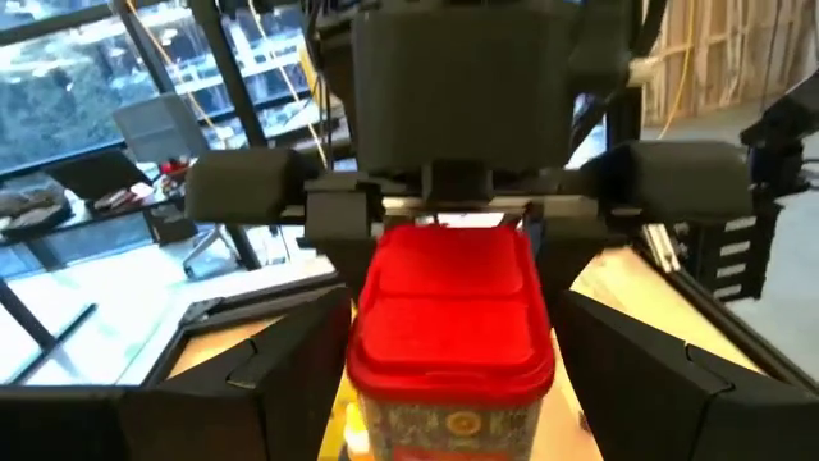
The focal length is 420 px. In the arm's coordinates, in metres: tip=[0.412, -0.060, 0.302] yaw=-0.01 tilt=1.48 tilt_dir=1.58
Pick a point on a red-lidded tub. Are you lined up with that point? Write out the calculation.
Red-lidded tub: at (448, 320)
Spot straight below the gripper: (451, 306)
Gap right in the image ≈ -0.001 m
Gap up in the image ≈ -0.013 m
Image right, in the arm's axes = (cos(yaw), sin(yaw)) = (cos(-0.01), sin(-0.01)) = (1.000, -0.010)
Image up, in the arm's axes = (-sin(yaw), cos(yaw)) = (0.010, 1.000)
Move = gap right × image right + gap up × image up = -0.001 × (1.000, -0.010) + (-0.013) × (0.010, 1.000) = (-0.001, -0.013) m
New position = tip + move = (0.412, -0.060) + (-0.001, -0.013) = (0.411, -0.073) m
Distance to move = √((-0.001)² + (-0.013)²) = 0.013 m
Lined up (within 0.02 m)? 0.013 < 0.02, so yes
